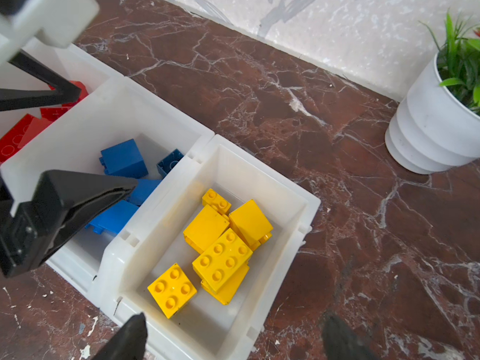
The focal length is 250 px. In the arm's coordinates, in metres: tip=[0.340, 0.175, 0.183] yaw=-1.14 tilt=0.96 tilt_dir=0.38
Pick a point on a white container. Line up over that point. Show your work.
White container: pixel (205, 339)
Where the gripper would land: (215, 326)
Gap right in the picture ≈ -0.010 m
Gap up in the picture ≈ -0.010 m
Picture right, in the arm's axes = (cos(yaw), sin(yaw)) = (cos(-1.14), sin(-1.14)) = (0.418, -0.909)
Picture up, in the arm's axes = (-sin(yaw), cos(yaw)) = (0.909, 0.418)
Move = gap right × picture right + gap up × picture up = -0.010 × (0.418, -0.909) + (-0.010) × (0.909, 0.418) = (-0.013, 0.005) m
Goal = tip + move = (0.340, 0.175) + (-0.013, 0.005) = (0.327, 0.180) m
Distance to move = √((-0.013)² + 0.005²) = 0.014 m
Lined up to begin with (within 0.02 m)? 0.014 < 0.02, so yes
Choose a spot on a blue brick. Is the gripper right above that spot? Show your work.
Blue brick: pixel (111, 220)
Where the gripper would land: (215, 326)
Gap right in the picture ≈ -0.107 m
Gap up in the picture ≈ 0.090 m
Picture right, in the arm's axes = (cos(yaw), sin(yaw)) = (cos(-1.14), sin(-1.14)) = (0.418, -0.909)
Picture up, in the arm's axes = (-sin(yaw), cos(yaw)) = (0.909, 0.418)
Move = gap right × picture right + gap up × picture up = -0.107 × (0.418, -0.909) + 0.090 × (0.909, 0.418) = (0.037, 0.135) m
Goal = tip + move = (0.340, 0.175) + (0.037, 0.135) = (0.377, 0.310) m
Distance to move = √(0.037² + 0.135²) = 0.140 m
Lined up (within 0.02 m)? 0.140 ≥ 0.02, so no
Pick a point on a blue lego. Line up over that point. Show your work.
Blue lego: pixel (121, 160)
Where the gripper would land: (215, 326)
Gap right in the picture ≈ -0.111 m
Gap up in the picture ≈ 0.157 m
Picture right, in the arm's axes = (cos(yaw), sin(yaw)) = (cos(-1.14), sin(-1.14)) = (0.418, -0.909)
Picture up, in the arm's axes = (-sin(yaw), cos(yaw)) = (0.909, 0.418)
Move = gap right × picture right + gap up × picture up = -0.111 × (0.418, -0.909) + 0.157 × (0.909, 0.418) = (0.096, 0.167) m
Goal = tip + move = (0.340, 0.175) + (0.096, 0.167) = (0.436, 0.342) m
Distance to move = √(0.096² + 0.167²) = 0.193 m
Lined up to begin with (within 0.02 m)? 0.193 ≥ 0.02, so no
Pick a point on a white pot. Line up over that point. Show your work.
White pot: pixel (437, 136)
Where the gripper would land: (215, 326)
Gap right in the picture ≈ 0.252 m
Gap up in the picture ≈ 0.182 m
Picture right, in the arm's axes = (cos(yaw), sin(yaw)) = (cos(-1.14), sin(-1.14)) = (0.418, -0.909)
Picture up, in the arm's axes = (-sin(yaw), cos(yaw)) = (0.909, 0.418)
Move = gap right × picture right + gap up × picture up = 0.252 × (0.418, -0.909) + 0.182 × (0.909, 0.418) = (0.271, -0.153) m
Goal = tip + move = (0.340, 0.175) + (0.271, -0.153) = (0.611, 0.022) m
Distance to move = √(0.271² + (-0.153)²) = 0.311 m
Lined up to begin with (within 0.02 m)? 0.311 ≥ 0.02, so no
